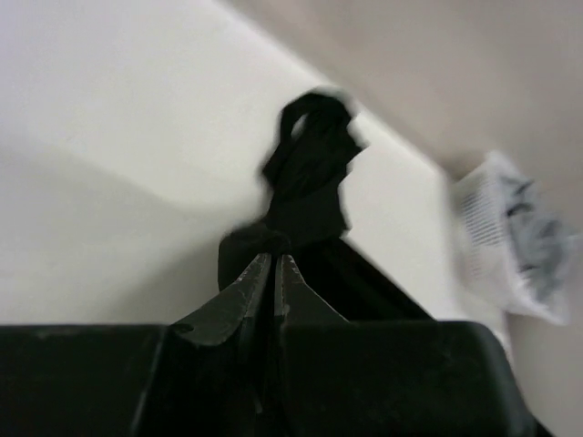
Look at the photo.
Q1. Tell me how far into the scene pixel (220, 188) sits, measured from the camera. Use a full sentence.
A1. From the look of it, pixel (220, 188) is 468 mm from the camera.

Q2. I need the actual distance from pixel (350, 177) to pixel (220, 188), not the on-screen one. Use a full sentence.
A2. The direct distance between pixel (350, 177) and pixel (220, 188) works out to 281 mm.

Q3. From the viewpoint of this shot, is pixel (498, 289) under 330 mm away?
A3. no

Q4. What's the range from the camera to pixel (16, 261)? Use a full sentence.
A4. Along the camera's viewing axis, pixel (16, 261) is 307 mm out.

